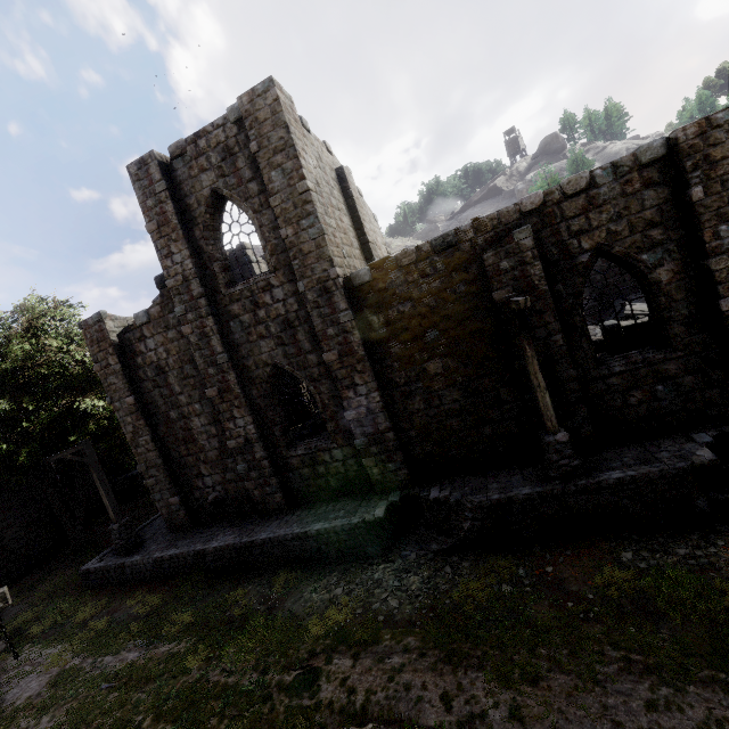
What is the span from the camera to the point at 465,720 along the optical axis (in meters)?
5.79

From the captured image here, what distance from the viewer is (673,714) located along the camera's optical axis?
199 inches

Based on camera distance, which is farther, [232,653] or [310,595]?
[310,595]

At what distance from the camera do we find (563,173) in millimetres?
64312

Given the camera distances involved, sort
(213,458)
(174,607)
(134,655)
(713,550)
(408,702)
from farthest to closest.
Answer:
(213,458)
(174,607)
(134,655)
(713,550)
(408,702)

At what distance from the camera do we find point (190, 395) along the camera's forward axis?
13641 mm

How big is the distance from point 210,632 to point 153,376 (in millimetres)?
8912

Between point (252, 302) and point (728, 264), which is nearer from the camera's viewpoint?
point (728, 264)

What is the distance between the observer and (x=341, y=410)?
12.1 meters

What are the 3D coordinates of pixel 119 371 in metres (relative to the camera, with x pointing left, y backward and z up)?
(9.44, -14.02, -0.28)

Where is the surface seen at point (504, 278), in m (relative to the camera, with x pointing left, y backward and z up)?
(-3.73, -9.73, 2.30)

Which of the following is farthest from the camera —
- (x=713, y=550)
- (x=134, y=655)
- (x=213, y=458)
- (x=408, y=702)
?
(x=213, y=458)

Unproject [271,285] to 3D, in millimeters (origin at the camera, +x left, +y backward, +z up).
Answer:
(3034, -11914, 2588)

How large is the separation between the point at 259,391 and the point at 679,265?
1244cm

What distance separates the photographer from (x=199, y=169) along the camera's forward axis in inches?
469

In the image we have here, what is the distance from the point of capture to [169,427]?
14.3 m

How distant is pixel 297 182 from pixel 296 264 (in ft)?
7.70

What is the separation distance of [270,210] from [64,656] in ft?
46.7

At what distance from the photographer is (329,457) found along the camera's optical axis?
12492 millimetres

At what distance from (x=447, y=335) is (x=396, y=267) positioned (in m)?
2.49

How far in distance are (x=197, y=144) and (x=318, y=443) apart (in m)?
10.6

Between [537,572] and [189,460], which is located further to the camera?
[189,460]

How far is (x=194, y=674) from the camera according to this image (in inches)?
330
